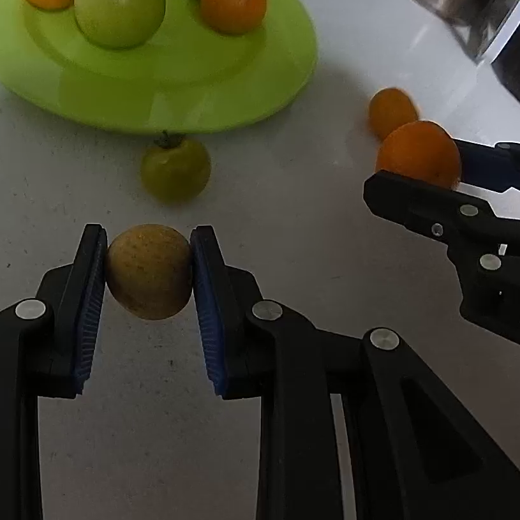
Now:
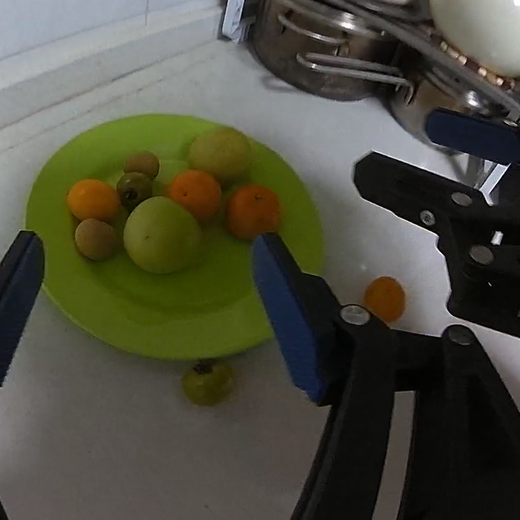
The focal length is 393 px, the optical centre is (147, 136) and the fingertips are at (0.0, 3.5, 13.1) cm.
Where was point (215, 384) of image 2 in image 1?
[184, 172]
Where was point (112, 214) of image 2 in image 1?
out of view
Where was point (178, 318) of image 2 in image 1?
[139, 94]
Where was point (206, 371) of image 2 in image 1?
[172, 146]
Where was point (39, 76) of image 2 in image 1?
out of view
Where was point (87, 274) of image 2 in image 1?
[36, 51]
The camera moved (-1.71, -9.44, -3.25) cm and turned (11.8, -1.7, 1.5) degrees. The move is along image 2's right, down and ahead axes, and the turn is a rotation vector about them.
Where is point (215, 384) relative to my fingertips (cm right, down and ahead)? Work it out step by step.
In image 1: (184, 172)
Lens distortion: too large to triangulate
Estimated depth ≈ 18.5 cm
Right of the camera ≈ 3.8 cm
Down from the camera ≈ 13.8 cm
From the fingertips = (right, down, depth) - fingertips = (3.8, 13.8, 18.5) - (0.0, 3.5, 13.1) = (3.8, 10.3, 5.4) cm
If I closed now, would that point be between the fingertips? no
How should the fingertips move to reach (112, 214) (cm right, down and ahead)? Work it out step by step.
In image 1: out of view, so can't triangulate
Estimated depth ≈ 27.3 cm
Right of the camera = (x - centre x) * depth / focal length = (112 - 147) * 27.3 / 393 = -2.4 cm
Down from the camera = (y - centre y) * depth / focal length = (214 - 136) * 27.3 / 393 = 5.4 cm
From the fingertips = (right, down, depth) - fingertips = (-2.4, 5.4, 27.3) - (0.0, 3.5, 13.1) = (-2.4, 1.9, 14.2) cm
If I closed now, would that point be between the fingertips? no
